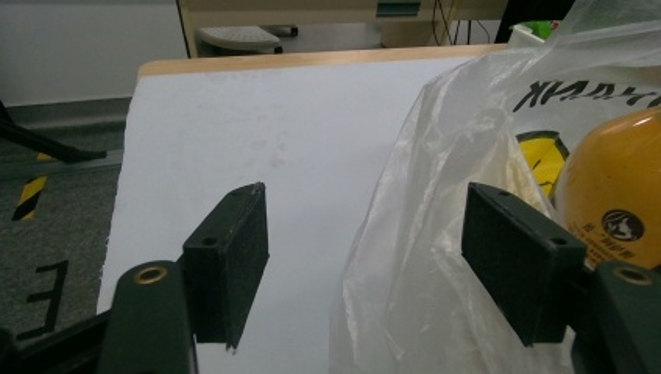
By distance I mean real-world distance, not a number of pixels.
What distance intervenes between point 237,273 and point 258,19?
1473 mm

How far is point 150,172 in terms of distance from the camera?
0.882ft

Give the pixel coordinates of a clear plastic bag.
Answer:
(421, 257)

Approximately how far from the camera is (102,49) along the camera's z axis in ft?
3.912

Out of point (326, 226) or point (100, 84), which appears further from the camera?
point (100, 84)

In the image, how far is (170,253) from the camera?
21.6 centimetres

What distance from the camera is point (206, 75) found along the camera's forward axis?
15.47 inches

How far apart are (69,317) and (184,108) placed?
73.8 centimetres

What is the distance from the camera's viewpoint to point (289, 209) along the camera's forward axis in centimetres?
25.3

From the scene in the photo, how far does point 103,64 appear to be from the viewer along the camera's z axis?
1.226m

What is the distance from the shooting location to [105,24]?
1146mm

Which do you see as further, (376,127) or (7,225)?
(7,225)

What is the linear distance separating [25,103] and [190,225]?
1.459 metres

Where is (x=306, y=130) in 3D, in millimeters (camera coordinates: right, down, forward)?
(-24, -56, 331)

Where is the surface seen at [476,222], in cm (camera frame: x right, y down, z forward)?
(4.0, 1.0, 9.3)

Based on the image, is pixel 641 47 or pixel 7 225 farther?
pixel 7 225

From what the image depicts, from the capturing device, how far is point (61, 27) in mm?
1111

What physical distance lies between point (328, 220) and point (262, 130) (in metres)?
0.127
